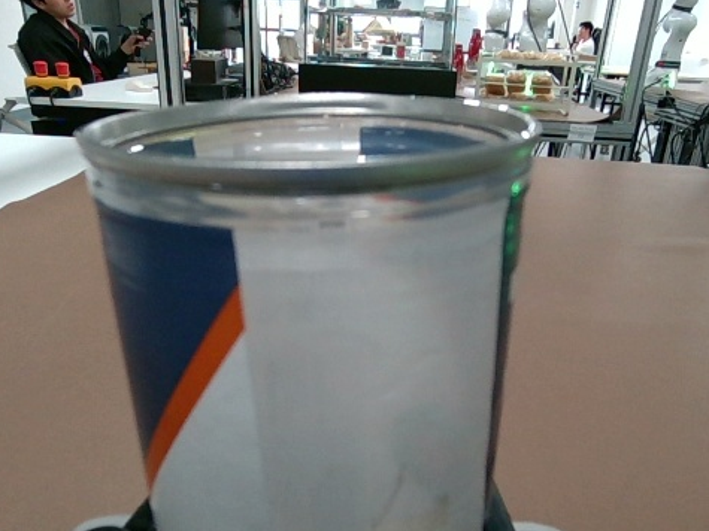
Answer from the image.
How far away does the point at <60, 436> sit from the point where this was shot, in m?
approx. 0.338 m
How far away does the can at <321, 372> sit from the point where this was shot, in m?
approx. 0.084 m
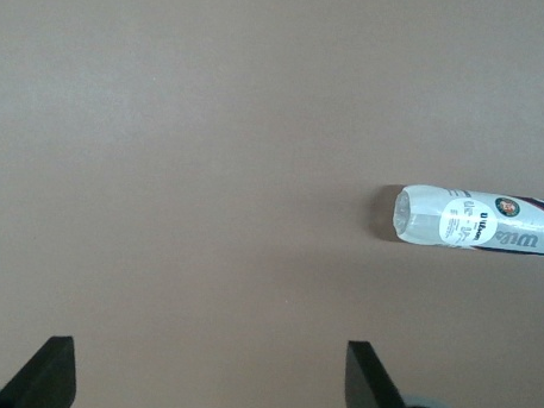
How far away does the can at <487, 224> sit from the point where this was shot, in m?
approx. 0.573 m
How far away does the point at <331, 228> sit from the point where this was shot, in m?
approx. 0.636 m
